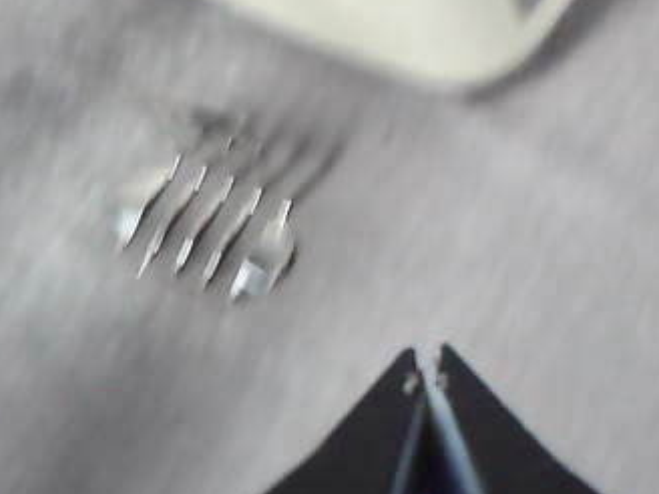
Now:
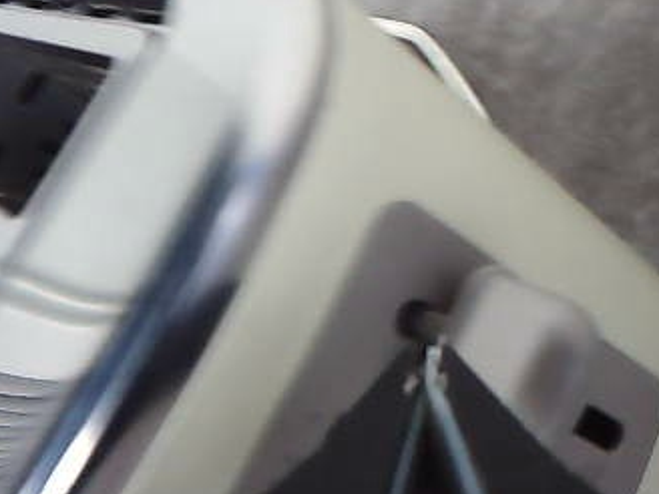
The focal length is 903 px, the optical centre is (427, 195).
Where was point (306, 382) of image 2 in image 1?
out of view
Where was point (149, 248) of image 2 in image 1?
out of view
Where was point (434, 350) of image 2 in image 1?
on the gripper
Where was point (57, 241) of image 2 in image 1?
out of view
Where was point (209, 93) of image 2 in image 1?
out of view
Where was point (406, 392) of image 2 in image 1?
on the gripper
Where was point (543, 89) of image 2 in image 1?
out of view
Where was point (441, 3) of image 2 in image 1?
out of view
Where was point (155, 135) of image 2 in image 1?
out of view
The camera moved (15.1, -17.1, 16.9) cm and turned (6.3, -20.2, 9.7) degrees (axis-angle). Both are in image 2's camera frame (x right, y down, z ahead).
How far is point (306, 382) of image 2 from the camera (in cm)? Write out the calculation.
In image 1: out of view, so can't triangulate
Depth ≈ 14.7 cm
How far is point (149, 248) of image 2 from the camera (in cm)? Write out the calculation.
In image 1: out of view, so can't triangulate
Depth ≈ 13.7 cm
